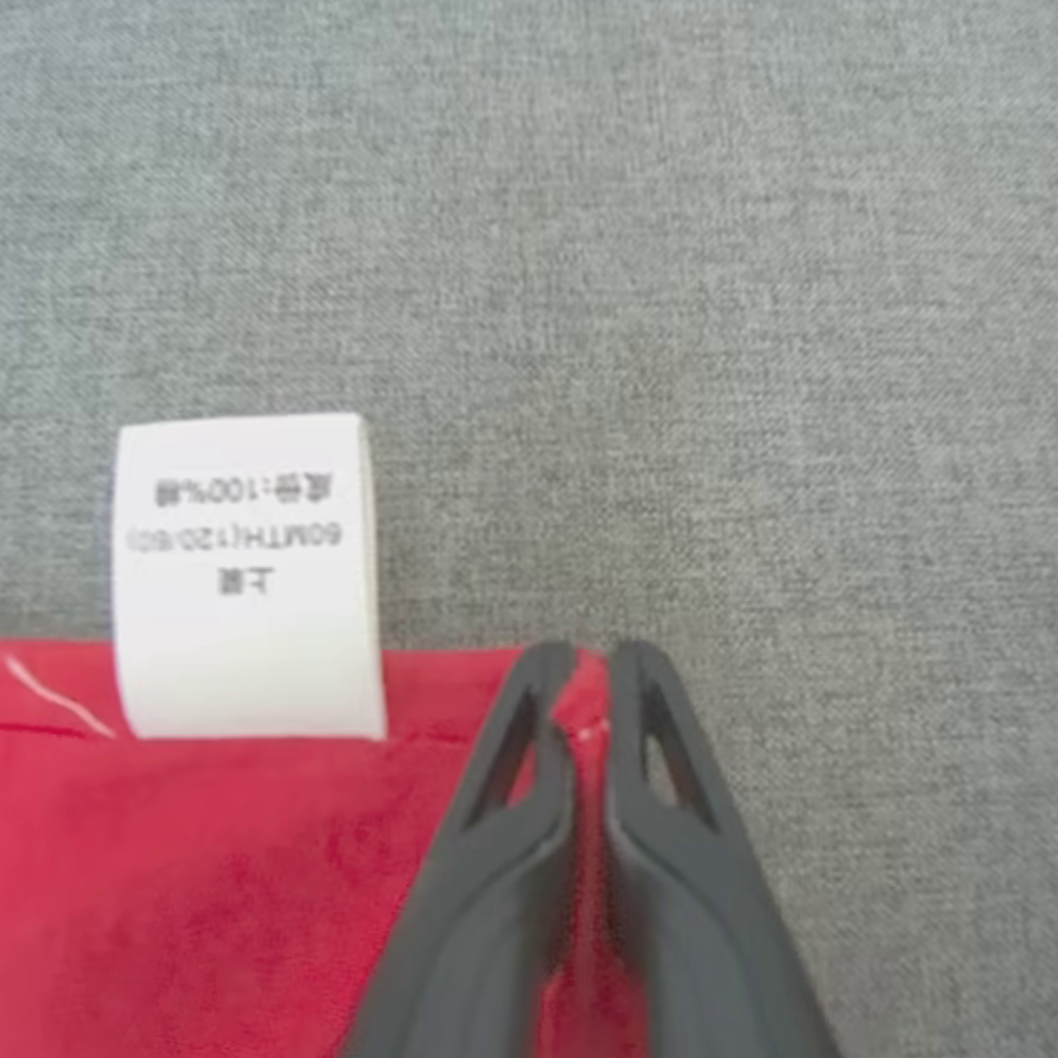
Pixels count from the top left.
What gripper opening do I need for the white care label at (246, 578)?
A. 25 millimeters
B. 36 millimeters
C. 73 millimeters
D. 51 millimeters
A
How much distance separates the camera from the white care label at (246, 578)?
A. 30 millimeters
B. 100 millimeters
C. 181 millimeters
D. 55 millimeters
B
